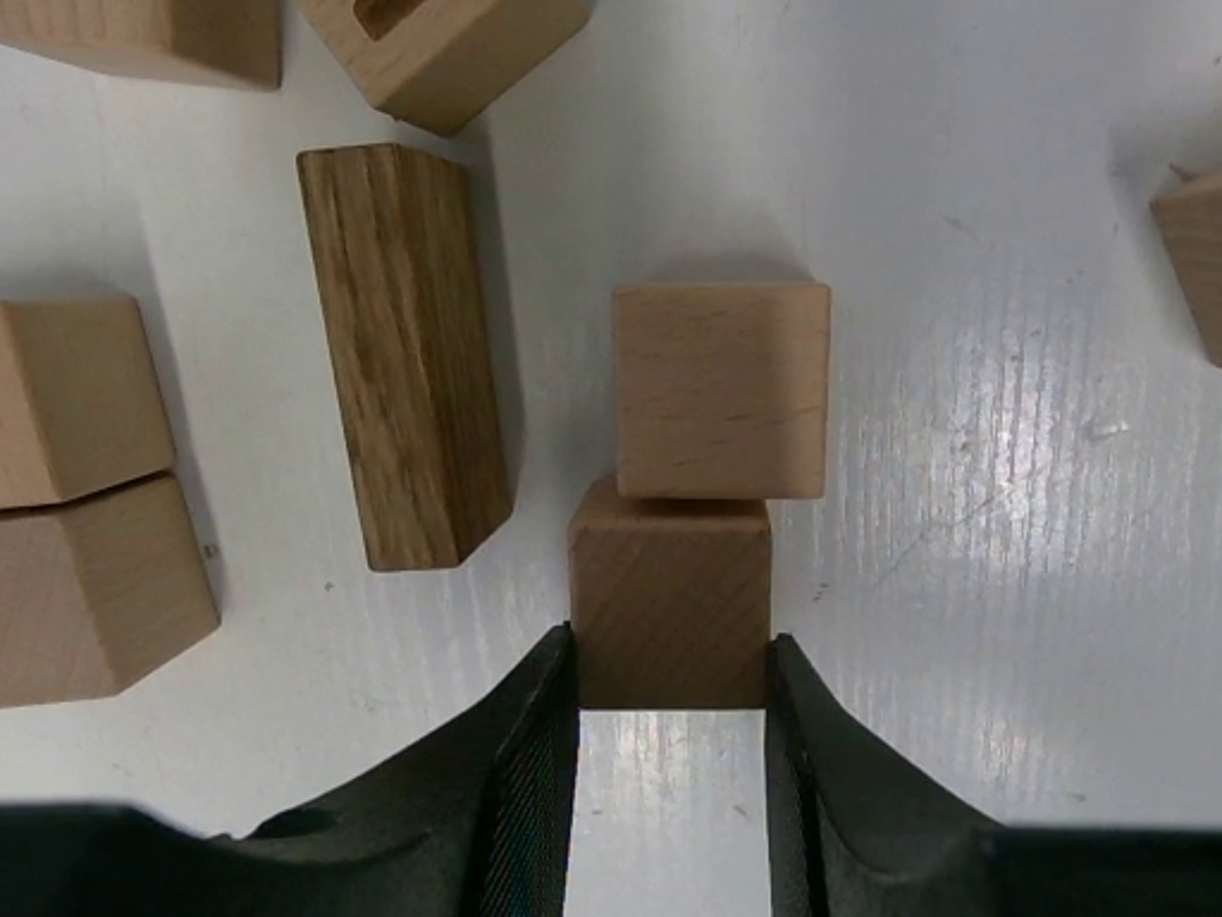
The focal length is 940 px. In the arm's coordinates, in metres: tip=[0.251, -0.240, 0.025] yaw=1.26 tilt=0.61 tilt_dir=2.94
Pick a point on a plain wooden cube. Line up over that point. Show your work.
Plain wooden cube: at (719, 361)
Going straight down, the gripper lands at: (675, 651)
Offset right in the picture ≈ 0.007 m
Offset up in the picture ≈ 0.046 m
Picture right, in the arm's axes = (cos(yaw), sin(yaw)) = (cos(1.26), sin(1.26)) = (0.306, 0.952)
Picture up, in the arm's axes = (-sin(yaw), cos(yaw)) = (-0.952, 0.306)
Move = offset right * picture right + offset up * picture up = 0.007 * (0.306, 0.952) + 0.046 * (-0.952, 0.306) = (-0.042, 0.021) m
Target = tip + move = (0.251, -0.240) + (-0.042, 0.021) = (0.209, -0.219) m
Length of the move = sqrt((-0.042)^2 + 0.021^2) = 0.047 m
Already lined up (within 0.02 m)? 0.047 >= 0.02, so no
